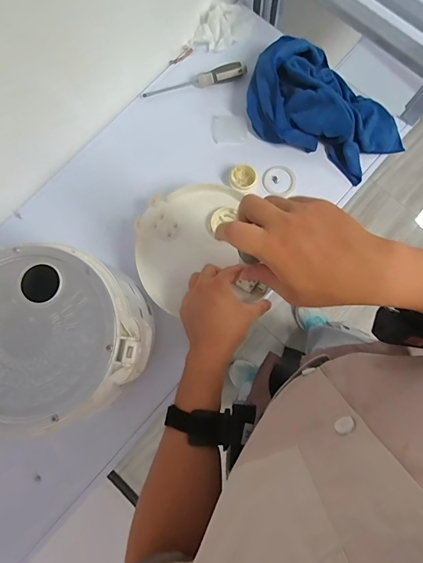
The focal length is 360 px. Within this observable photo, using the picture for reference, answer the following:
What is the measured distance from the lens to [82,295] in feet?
1.290

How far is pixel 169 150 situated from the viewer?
607mm

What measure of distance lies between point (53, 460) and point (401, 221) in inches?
60.05

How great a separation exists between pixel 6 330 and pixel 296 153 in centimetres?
51.6

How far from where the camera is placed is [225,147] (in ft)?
2.024

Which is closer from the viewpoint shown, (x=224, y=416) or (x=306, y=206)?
(x=306, y=206)

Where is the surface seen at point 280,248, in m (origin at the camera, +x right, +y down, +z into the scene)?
(0.058, -0.028, 0.297)

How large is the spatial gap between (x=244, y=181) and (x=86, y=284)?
0.328 metres

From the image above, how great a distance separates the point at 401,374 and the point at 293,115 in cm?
43.3

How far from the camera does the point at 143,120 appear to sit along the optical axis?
616 millimetres

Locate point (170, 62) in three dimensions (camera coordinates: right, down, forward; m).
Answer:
(-0.075, -0.408, 0.644)

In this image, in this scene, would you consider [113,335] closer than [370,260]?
No

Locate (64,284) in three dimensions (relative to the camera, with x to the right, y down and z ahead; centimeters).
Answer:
(-16.0, 0.3, 39.4)

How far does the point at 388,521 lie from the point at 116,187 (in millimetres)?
563

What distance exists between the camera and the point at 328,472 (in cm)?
24.4

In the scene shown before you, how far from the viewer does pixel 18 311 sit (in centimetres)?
39.1

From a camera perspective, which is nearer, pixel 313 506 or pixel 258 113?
pixel 313 506

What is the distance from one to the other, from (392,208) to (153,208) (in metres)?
1.331

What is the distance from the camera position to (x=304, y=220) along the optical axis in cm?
30.1

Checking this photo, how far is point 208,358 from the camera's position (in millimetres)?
439

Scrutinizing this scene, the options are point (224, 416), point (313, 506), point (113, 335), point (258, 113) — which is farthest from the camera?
point (258, 113)

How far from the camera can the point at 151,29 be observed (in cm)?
59.9

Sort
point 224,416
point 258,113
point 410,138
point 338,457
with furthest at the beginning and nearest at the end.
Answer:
point 410,138 > point 258,113 > point 224,416 > point 338,457
